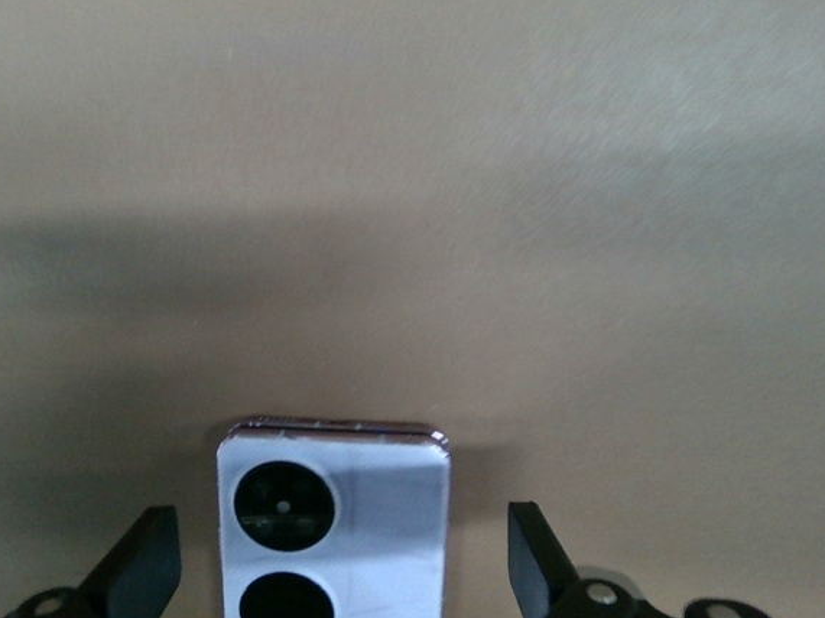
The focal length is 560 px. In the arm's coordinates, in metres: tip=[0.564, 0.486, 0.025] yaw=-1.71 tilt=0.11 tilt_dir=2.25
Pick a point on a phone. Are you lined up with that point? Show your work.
Phone: pixel (334, 506)
Going straight down, the gripper lands at: (346, 502)
Error right in the picture ≈ -0.004 m
Error up in the picture ≈ -0.002 m
Picture right, in the arm's axes = (cos(yaw), sin(yaw)) = (cos(-1.71), sin(-1.71)) = (-0.139, -0.990)
Picture up, in the arm's axes = (-sin(yaw), cos(yaw)) = (0.990, -0.139)
Move = error right × picture right + error up × picture up = -0.004 × (-0.139, -0.990) + (-0.002) × (0.990, -0.139) = (-0.001, 0.004) m
Goal = tip + move = (0.564, 0.486) + (-0.001, 0.004) = (0.563, 0.490) m
Distance to move = √((-0.001)² + 0.004²) = 0.004 m
Lined up (within 0.02 m)? 0.004 < 0.02, so yes
